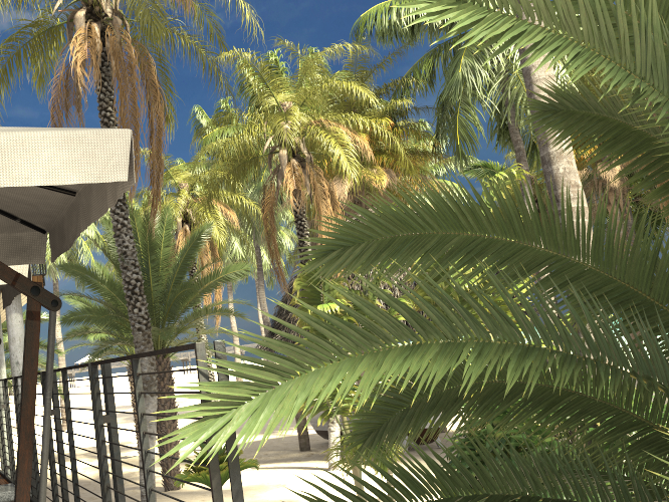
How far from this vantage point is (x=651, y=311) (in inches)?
136

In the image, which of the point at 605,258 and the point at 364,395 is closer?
the point at 364,395

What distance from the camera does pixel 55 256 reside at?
5388 millimetres

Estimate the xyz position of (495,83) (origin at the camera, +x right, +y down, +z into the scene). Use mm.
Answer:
(4744, -4945, 26794)

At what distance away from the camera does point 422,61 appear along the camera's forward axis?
28.6m

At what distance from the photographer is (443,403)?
170 inches

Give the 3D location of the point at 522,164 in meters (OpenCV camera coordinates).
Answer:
(5.64, -2.61, 27.32)

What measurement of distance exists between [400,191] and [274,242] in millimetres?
16179

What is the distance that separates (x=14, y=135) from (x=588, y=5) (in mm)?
2061

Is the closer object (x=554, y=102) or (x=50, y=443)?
(x=554, y=102)

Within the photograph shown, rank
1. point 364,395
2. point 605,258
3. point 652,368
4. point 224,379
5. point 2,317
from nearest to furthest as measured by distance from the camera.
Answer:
point 364,395 < point 224,379 < point 652,368 < point 605,258 < point 2,317

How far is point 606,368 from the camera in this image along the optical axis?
275cm

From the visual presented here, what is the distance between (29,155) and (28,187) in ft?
4.54

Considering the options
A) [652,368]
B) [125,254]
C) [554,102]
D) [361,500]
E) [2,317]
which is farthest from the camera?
[2,317]

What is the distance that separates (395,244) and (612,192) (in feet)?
100

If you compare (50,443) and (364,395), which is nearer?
(364,395)

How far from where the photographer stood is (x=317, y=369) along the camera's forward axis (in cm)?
261

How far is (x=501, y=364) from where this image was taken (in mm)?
2543

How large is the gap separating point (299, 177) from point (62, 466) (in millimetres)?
14479

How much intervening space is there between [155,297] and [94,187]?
50.3 ft

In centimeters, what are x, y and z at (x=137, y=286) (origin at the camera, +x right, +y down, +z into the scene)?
(-396, 72, 1766)

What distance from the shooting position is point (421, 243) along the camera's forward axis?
386 cm

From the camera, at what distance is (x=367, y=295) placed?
13.8m
